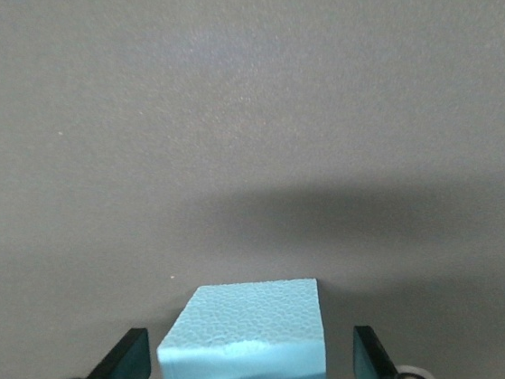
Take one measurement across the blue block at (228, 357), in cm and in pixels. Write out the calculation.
Real size ≈ 5.4 cm
Edge pixels: (159, 360), (324, 354)
Size in the image = √((324 − 159)² + (360 − 354)²) = 165 px
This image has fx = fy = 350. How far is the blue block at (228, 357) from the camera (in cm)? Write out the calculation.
Distance = focal length × real size / size in the image = 350 × 5.4 / 165 = 11.5 cm
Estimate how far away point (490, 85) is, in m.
0.15
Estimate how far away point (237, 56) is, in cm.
15.4
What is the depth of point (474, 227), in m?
0.16
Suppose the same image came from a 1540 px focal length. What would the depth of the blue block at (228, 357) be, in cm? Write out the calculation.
Distance = focal length × real size / size in the image = 1540 × 5.4 / 165 = 50.4 cm
